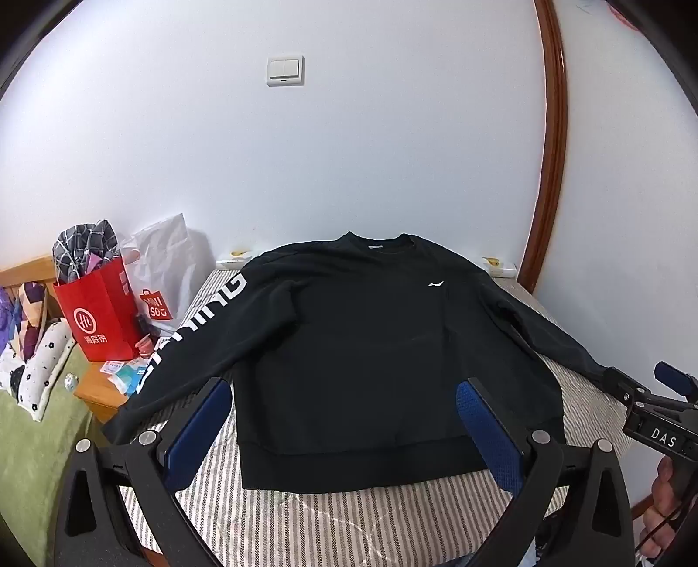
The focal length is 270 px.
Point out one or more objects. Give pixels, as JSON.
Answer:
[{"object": "red bag", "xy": [103, 314]}]

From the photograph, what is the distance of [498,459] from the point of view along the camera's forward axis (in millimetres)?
67

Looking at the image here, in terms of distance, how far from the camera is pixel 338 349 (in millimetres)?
421

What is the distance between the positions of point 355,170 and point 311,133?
0.444 ft

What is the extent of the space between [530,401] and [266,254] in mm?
609

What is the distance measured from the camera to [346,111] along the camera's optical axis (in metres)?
0.500

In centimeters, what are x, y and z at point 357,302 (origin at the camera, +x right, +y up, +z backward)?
(2.9, -0.6, -53.5)

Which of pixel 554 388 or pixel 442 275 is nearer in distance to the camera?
pixel 554 388

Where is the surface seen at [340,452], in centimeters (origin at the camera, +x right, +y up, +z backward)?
(-0.2, -18.2, -28.7)

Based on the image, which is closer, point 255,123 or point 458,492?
point 458,492

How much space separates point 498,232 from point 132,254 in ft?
3.164

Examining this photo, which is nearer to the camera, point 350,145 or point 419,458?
point 419,458

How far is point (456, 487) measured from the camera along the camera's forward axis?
22.7 centimetres

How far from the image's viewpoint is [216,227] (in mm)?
632

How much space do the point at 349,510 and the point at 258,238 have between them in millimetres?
621

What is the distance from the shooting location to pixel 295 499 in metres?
0.224

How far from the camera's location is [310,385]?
364mm

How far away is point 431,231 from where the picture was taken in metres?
0.665
